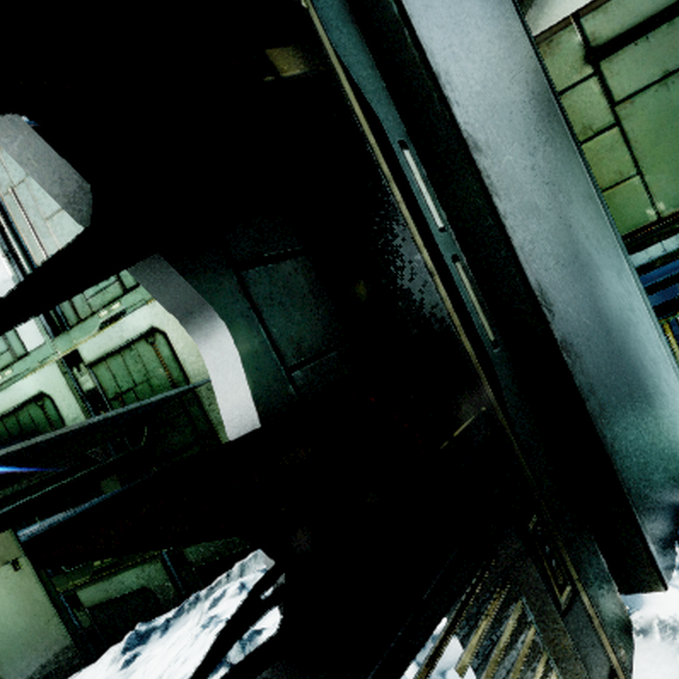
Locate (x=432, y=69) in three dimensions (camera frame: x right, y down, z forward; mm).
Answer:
(252, -720, 1575)

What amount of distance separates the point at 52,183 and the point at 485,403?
3.29 feet

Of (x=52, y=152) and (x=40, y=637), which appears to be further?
(x=40, y=637)

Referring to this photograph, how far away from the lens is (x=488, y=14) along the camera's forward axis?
2.37m

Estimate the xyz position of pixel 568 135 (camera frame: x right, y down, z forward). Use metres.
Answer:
(1.13, -0.98, 2.83)

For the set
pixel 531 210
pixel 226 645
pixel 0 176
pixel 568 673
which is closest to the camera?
pixel 226 645

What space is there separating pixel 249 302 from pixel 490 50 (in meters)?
1.63

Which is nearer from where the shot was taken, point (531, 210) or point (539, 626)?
point (539, 626)

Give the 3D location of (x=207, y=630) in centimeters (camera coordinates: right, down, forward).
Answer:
(-99, 218, 384)

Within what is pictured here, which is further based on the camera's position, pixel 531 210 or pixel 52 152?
pixel 531 210

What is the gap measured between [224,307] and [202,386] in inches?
202

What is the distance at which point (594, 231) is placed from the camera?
2.50m

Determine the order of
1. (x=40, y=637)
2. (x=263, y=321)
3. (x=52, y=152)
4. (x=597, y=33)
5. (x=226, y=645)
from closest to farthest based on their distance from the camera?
(x=226, y=645)
(x=52, y=152)
(x=263, y=321)
(x=597, y=33)
(x=40, y=637)

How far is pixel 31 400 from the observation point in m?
6.63

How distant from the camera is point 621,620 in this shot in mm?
1426

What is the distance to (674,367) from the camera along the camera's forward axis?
288 centimetres

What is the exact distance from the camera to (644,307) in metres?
2.79

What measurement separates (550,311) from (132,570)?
655cm

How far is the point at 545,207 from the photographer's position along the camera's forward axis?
198 centimetres

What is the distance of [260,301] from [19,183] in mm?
6440

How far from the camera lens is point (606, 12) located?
4.58 meters

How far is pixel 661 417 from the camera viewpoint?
2.23 metres

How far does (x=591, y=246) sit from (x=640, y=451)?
92cm
